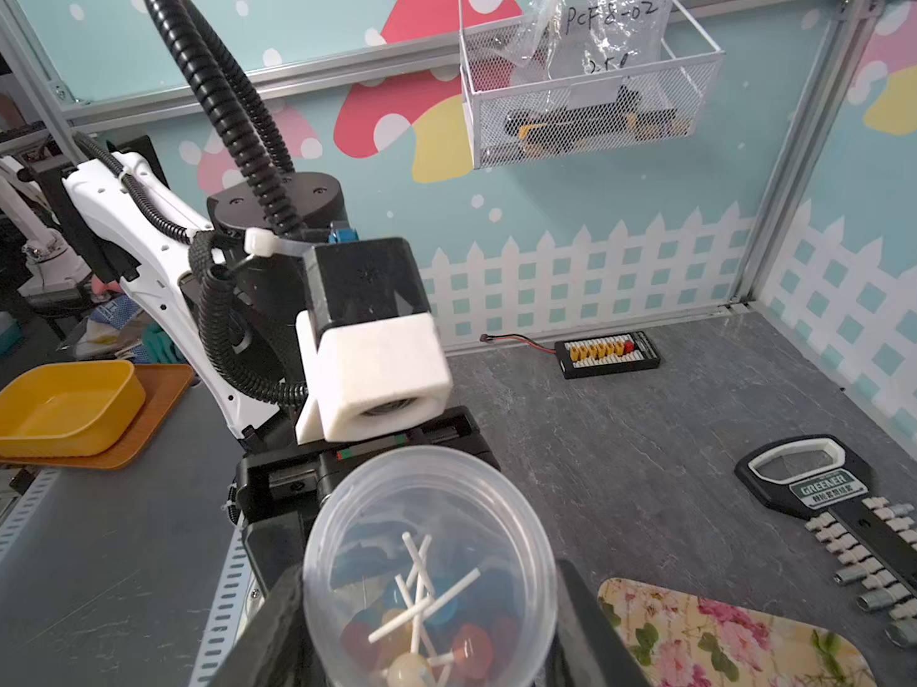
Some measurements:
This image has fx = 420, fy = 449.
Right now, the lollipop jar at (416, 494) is 2.2 cm from the gripper tips.
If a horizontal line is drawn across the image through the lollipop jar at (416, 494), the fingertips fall below it.
